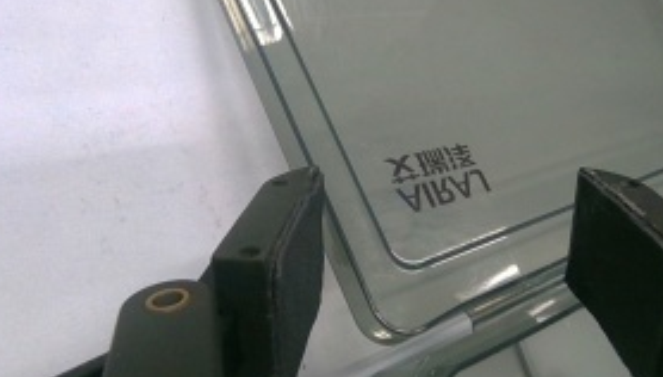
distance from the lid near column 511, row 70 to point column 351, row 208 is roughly 8 cm
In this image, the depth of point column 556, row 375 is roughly 14 cm.
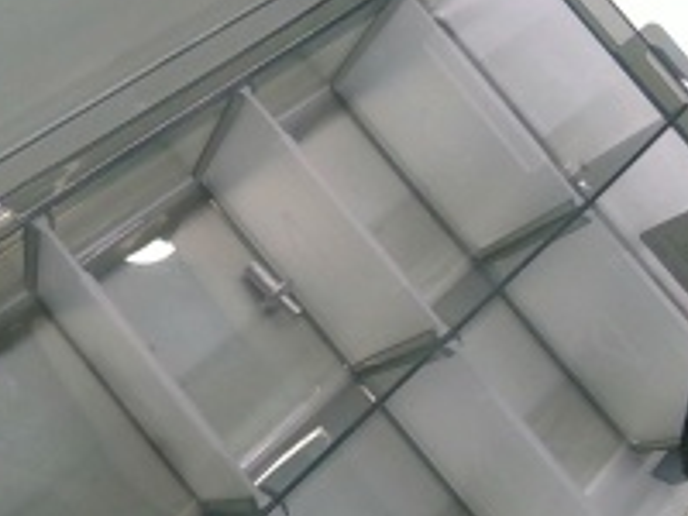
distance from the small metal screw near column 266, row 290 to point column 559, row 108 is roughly 11 cm
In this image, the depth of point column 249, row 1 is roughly 21 cm.
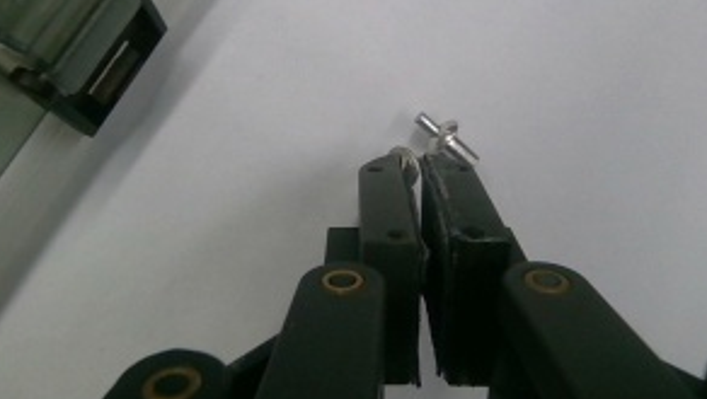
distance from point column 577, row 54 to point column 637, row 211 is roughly 4 cm
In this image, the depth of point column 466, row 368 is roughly 8 cm.
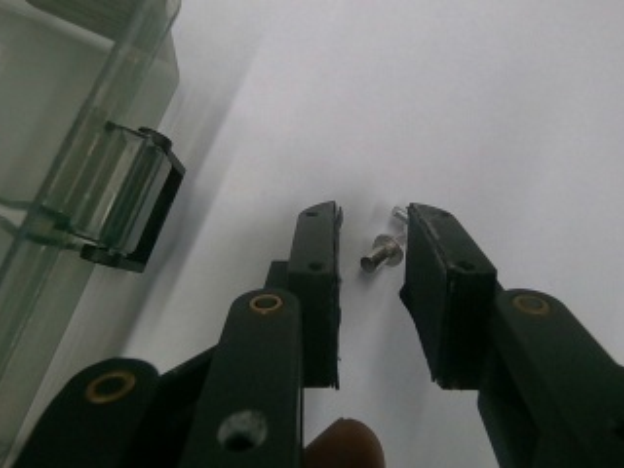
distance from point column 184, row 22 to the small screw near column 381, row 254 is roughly 8 cm
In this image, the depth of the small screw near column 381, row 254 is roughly 12 cm.
